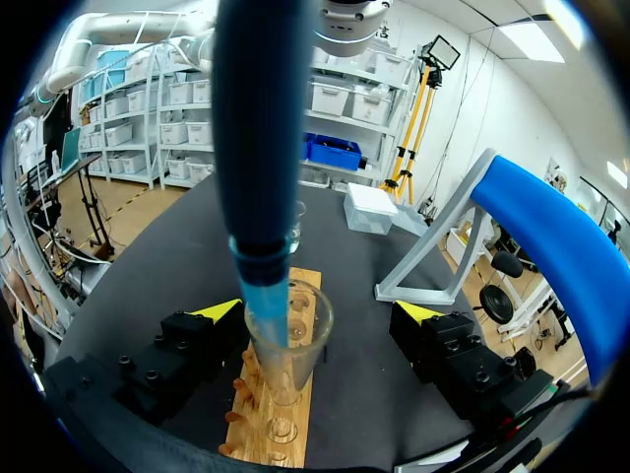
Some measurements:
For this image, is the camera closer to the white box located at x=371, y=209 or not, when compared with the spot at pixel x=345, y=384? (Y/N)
N
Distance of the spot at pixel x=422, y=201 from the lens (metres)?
2.391m
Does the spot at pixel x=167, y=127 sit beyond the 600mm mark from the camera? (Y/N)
Y
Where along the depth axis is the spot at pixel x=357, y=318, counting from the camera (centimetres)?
27.9cm
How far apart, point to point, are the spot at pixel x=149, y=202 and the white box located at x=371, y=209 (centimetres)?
227.7cm
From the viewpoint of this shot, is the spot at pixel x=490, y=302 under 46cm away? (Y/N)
N
